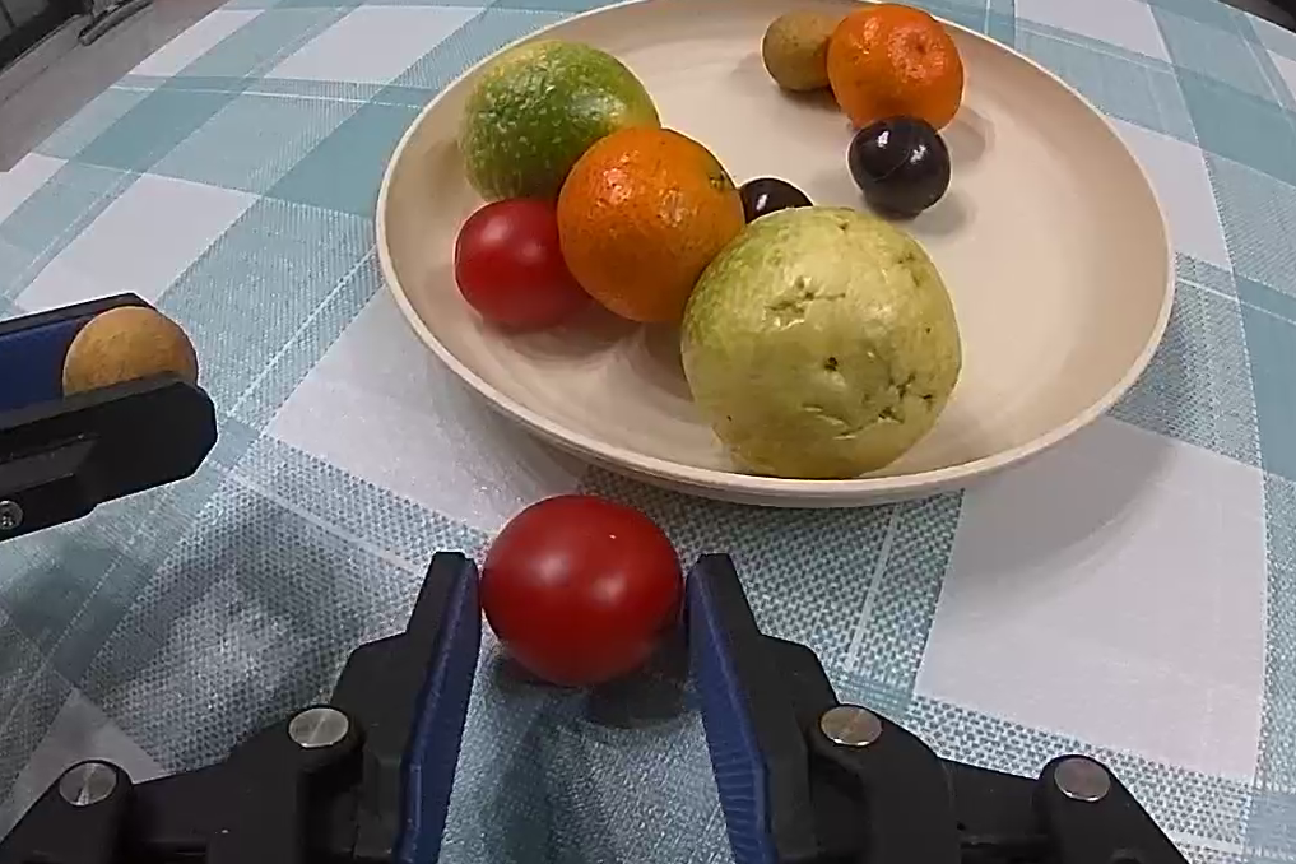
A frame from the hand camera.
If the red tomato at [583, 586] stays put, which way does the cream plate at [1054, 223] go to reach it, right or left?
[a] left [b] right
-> a
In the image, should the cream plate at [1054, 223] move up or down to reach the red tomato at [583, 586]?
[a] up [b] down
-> b
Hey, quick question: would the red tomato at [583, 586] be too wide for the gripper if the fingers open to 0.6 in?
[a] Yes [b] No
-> a
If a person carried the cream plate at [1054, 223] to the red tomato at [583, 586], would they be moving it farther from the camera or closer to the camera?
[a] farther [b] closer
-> b
